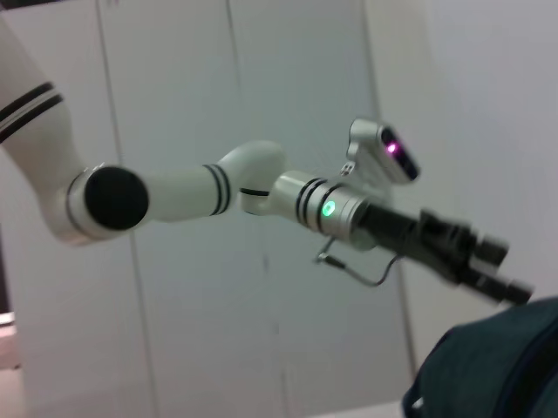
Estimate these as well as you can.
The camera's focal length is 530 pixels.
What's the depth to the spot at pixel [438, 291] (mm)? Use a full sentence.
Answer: The spot at pixel [438, 291] sits 1212mm from the camera.
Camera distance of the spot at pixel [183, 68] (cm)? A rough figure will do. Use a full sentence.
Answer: The distance from the camera to the spot at pixel [183, 68] is 145cm.
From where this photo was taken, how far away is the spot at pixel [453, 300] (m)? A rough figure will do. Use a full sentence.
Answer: Along the camera's viewing axis, the spot at pixel [453, 300] is 1.14m out.
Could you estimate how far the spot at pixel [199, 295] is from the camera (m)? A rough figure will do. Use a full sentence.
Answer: In camera coordinates, the spot at pixel [199, 295] has a depth of 1.47m.
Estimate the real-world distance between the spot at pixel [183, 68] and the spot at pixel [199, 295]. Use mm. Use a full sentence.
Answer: Measured point to point, the spot at pixel [183, 68] and the spot at pixel [199, 295] are 628mm apart.
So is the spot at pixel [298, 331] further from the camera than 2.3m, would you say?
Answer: Nope
